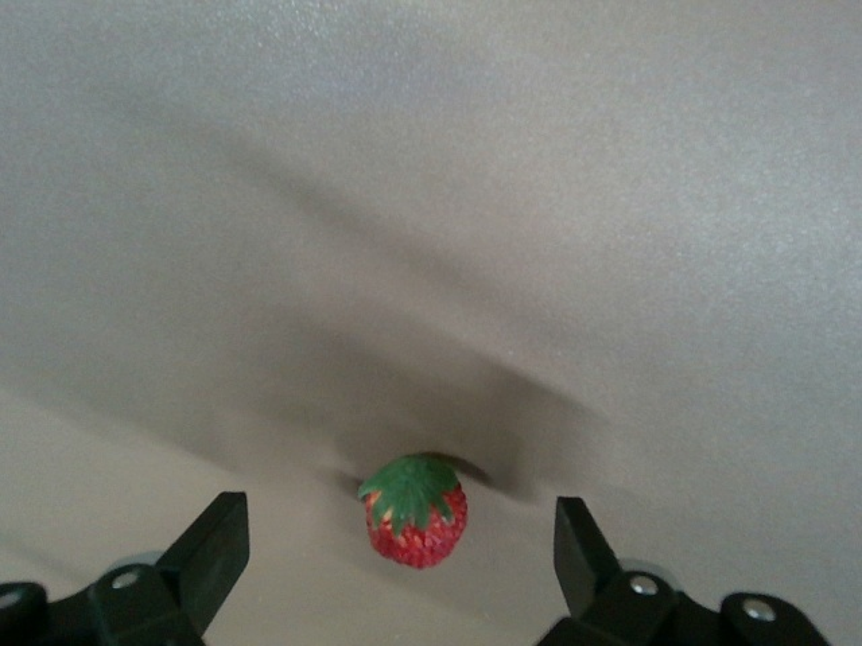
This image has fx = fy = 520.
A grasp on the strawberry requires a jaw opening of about 3.0 centimetres.
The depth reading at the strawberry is 15.2 centimetres.
